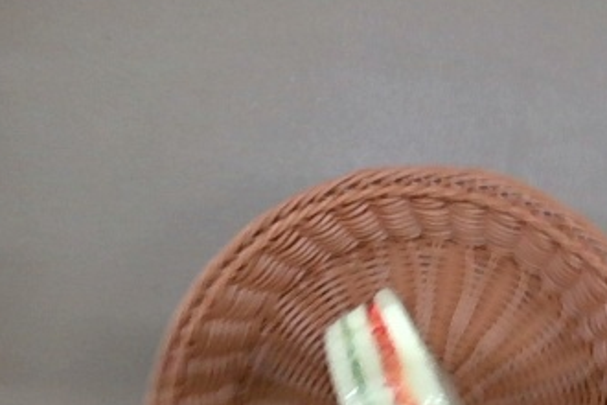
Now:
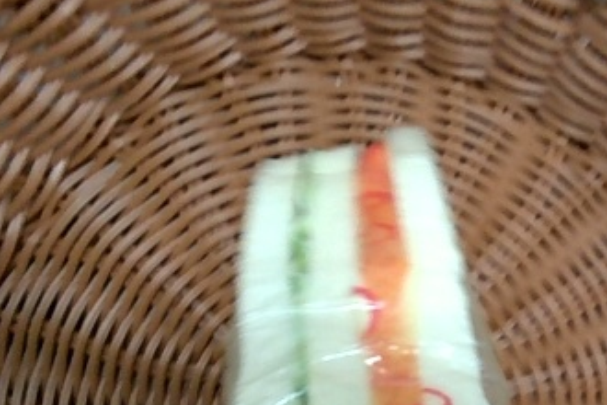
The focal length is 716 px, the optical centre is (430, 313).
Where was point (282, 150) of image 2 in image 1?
[339, 307]
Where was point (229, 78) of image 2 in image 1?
[302, 284]
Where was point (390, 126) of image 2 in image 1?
[385, 275]
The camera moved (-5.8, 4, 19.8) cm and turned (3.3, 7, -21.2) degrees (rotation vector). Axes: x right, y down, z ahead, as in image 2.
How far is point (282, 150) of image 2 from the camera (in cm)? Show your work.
Match in image 1: (339, 307)
Lens distortion: small
With the camera's turn undone = (339, 307) rotated by (-3.3, -7, 21.2) degrees = (251, 298)
Disparity in y = 298 - 150 = 148 px
Pixels from centre = 298 - 313 = -15 px
Depth = (focal length * move down - pixels from centre * move ahead) / disparity = (716 * 4 - (-15) * 19.8) / 148 = (2864 - (-297)) / 148 = 3161 / 148 = 21.4 cm
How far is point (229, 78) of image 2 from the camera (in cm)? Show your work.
Match in image 1: (302, 284)
Lens distortion: small
With the camera's turn undone = (302, 284) rotated by (-3.3, -7, 21.2) degrees = (224, 262)
Disparity in y = 262 - 78 = 184 px
Pixels from centre = 262 - 313 = -51 px
Depth = (focal length * move down - pixels from centre * move ahead) / disparity = (716 * 4 - (-51) * 19.8) / 184 = (2864 - (-1009.8)) / 184 = 3873.8 / 184 = 21.1 cm
